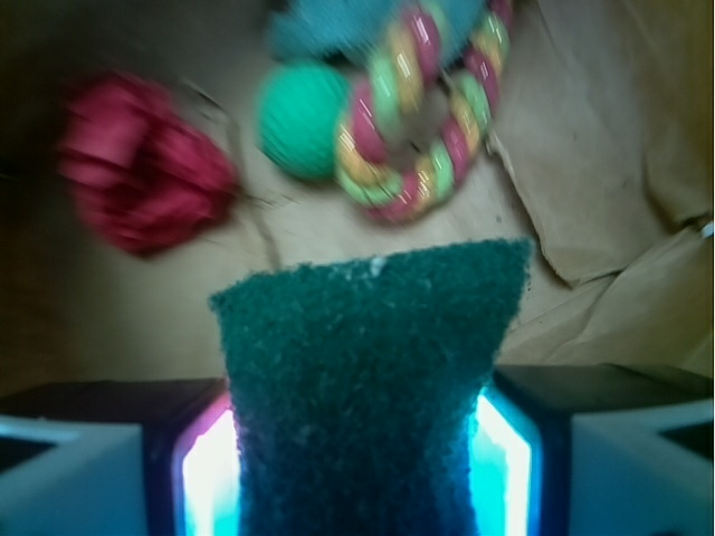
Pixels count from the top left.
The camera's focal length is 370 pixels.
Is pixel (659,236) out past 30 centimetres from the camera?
no

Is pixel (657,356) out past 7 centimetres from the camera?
yes

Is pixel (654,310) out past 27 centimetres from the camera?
no

